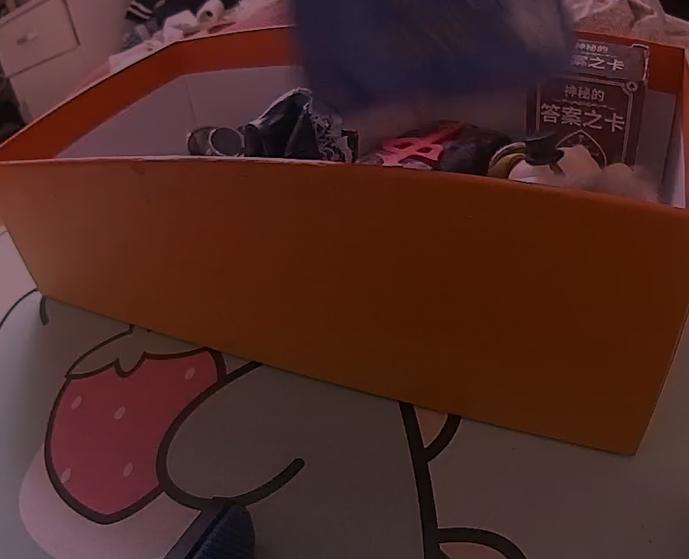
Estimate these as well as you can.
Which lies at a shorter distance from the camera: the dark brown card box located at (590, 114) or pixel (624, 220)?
Pixel (624, 220), it seems.
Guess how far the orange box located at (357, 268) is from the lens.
It's roughly 10.9 cm from the lens.
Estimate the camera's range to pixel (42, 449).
It's roughly 15.3 cm from the lens.
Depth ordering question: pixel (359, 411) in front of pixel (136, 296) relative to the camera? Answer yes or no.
yes
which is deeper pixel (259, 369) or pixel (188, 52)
I think pixel (188, 52).
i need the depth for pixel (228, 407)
Around 14.9 cm.
